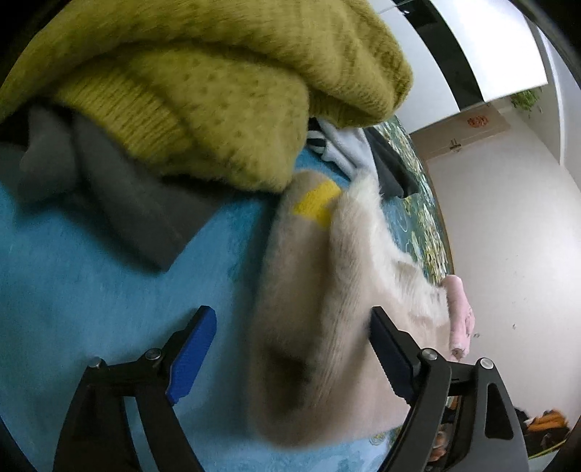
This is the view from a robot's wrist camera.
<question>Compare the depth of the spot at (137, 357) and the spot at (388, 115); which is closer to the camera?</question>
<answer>The spot at (137, 357)</answer>
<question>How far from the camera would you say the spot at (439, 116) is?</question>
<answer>133.3 cm</answer>
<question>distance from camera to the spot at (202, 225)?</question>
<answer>11.0 cm</answer>
